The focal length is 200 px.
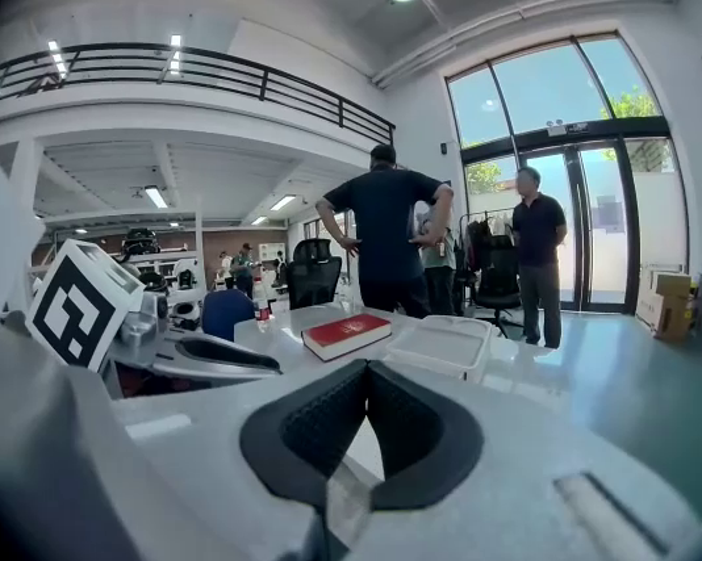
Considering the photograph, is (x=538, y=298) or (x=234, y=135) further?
(x=234, y=135)

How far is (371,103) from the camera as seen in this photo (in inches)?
119.26

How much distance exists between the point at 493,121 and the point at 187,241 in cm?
741.0

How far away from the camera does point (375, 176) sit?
42.79 inches

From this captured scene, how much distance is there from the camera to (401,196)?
1.043 metres

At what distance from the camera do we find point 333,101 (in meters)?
2.510

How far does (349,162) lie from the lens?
2557 millimetres

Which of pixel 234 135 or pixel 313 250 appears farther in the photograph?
pixel 234 135

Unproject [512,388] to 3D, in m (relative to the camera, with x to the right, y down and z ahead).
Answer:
(0.331, 0.236, 0.316)

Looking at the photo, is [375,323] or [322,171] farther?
[322,171]

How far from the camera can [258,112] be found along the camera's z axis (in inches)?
65.71

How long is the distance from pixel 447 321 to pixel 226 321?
1.327 m

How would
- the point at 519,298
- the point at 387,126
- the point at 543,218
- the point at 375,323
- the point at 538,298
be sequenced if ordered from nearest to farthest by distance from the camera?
1. the point at 375,323
2. the point at 543,218
3. the point at 538,298
4. the point at 519,298
5. the point at 387,126

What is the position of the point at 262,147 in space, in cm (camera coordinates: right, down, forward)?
(-106.7, -151.7, 195.8)

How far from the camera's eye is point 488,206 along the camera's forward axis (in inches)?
100.70

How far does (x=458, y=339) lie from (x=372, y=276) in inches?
31.01

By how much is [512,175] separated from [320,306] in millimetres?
3244

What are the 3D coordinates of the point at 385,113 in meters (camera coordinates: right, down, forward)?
(0.651, -3.447, 3.276)

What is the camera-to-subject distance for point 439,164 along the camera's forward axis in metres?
2.820

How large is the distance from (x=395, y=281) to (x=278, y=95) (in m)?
2.928

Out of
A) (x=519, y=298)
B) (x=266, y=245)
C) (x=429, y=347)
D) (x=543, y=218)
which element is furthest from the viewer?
(x=266, y=245)

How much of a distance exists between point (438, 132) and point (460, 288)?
2713 mm

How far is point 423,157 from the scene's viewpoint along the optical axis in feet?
9.862
